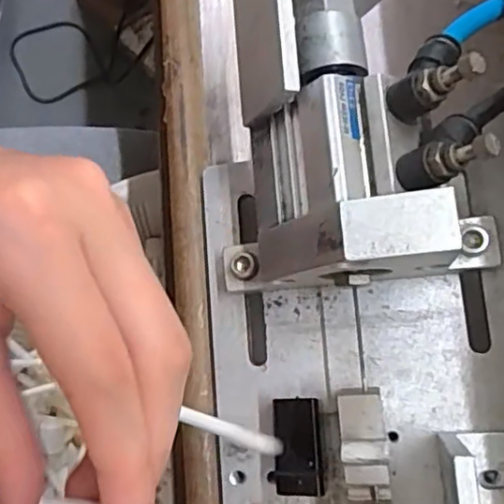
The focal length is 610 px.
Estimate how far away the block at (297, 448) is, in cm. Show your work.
Edge pixels: (297, 397), (297, 497)
Physical size ≈ 3.9 cm
Apparent size = 497 − 397 = 100 px
Depth = focal length × physical size ÷ apparent size = 610 × 3.9 ÷ 100 = 23.8 cm
